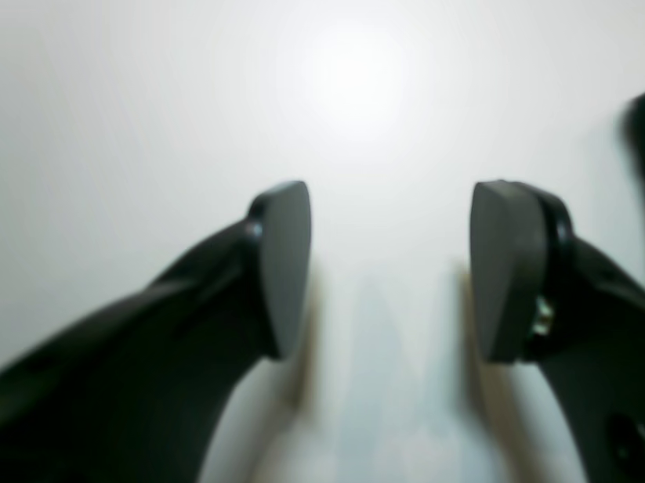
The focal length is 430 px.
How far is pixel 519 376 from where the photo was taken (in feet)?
0.432

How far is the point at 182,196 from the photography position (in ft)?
0.508

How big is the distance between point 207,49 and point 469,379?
0.480 ft

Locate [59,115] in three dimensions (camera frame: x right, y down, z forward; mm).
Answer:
(-90, -44, 165)

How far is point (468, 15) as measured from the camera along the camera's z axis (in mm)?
148

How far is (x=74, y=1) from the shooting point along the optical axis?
0.169m

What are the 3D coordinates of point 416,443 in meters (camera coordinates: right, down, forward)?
(0.031, 0.065, 0.135)

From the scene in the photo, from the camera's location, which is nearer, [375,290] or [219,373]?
[219,373]

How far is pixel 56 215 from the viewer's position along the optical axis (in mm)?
161

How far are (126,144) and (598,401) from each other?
159 millimetres

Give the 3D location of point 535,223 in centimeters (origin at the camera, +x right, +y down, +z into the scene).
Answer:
(3.9, -0.3, 7.4)

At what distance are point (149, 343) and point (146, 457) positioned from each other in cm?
1.7

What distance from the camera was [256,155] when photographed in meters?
0.153

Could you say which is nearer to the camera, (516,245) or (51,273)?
(516,245)

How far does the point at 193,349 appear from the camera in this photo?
0.074m

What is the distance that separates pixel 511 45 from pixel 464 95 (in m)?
0.026

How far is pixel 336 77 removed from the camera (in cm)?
15.2

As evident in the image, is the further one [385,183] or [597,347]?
[385,183]

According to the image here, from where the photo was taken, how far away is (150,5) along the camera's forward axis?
0.165 m

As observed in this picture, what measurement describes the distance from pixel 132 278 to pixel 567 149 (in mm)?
155

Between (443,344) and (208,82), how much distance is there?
0.400 feet
